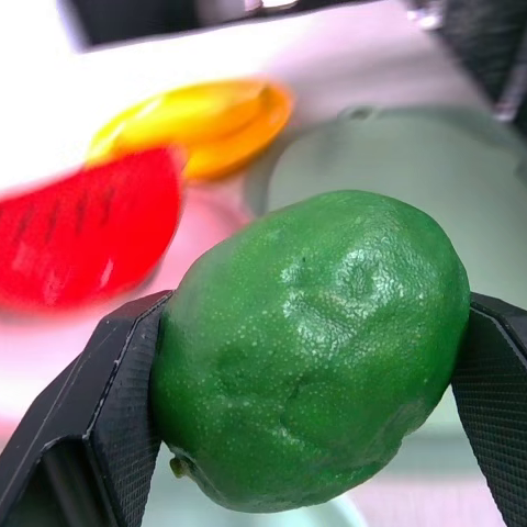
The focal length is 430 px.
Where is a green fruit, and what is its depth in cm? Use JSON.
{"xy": [312, 332], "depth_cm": 7.0}
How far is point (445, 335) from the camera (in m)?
0.079
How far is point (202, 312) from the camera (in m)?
0.076
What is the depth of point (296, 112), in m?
0.410
